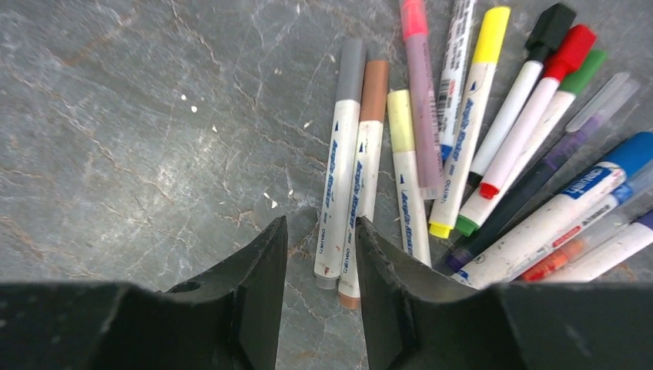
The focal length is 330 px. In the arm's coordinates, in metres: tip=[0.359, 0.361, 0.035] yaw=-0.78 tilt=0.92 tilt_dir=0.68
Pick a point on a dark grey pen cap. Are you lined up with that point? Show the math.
Dark grey pen cap: at (352, 55)
Where the gripper would land if lowered vertically: (316, 220)
Gap right in the image ≈ 0.016 m
Gap up in the image ≈ 0.082 m
Image right, in the arm's axes = (cos(yaw), sin(yaw)) = (cos(-0.78), sin(-0.78)) = (0.711, -0.703)
Image up, in the arm's axes = (-sin(yaw), cos(yaw)) = (0.703, 0.711)
Move = gap right * image right + gap up * image up = 0.016 * (0.711, -0.703) + 0.082 * (0.703, 0.711) = (0.069, 0.047) m
Goal = tip + move = (0.359, 0.361) + (0.069, 0.047) = (0.428, 0.408) m
Distance to move = sqrt(0.069^2 + 0.047^2) = 0.083 m
Lined up (within 0.02 m)? 0.083 >= 0.02, so no
